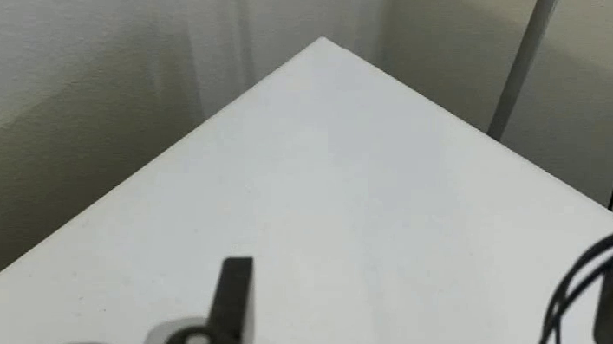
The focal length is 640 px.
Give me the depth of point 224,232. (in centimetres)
I'd say 43.9 cm.
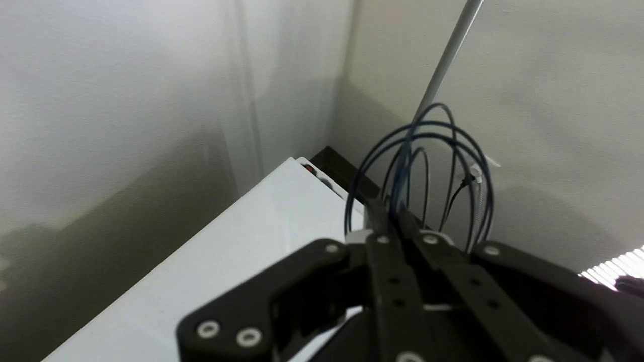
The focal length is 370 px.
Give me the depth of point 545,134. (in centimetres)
I'd say 72.1 cm.
